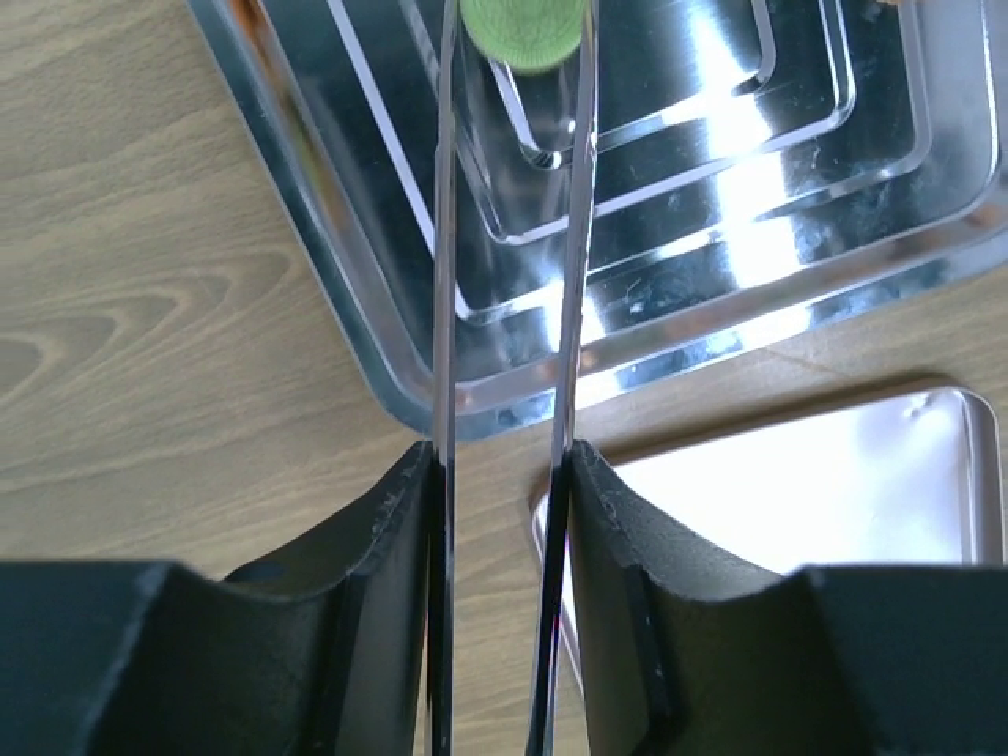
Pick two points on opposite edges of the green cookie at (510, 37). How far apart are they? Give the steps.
Actual size ≈ 3.5 cm
Endpoints: (470, 37), (580, 37)
Size in the image = 580 - 470 = 110 px
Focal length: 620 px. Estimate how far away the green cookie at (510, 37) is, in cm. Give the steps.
Distance from the camera = focal length × actual size / size in the image = 620 × 3.5 / 110 = 19.7 cm
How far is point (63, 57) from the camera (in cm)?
21.1
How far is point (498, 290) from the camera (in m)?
0.235
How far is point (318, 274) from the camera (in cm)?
22.5
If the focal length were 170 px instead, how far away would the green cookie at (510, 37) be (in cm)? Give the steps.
Distance from the camera = focal length × actual size / size in the image = 170 × 3.5 / 110 = 5.4 cm
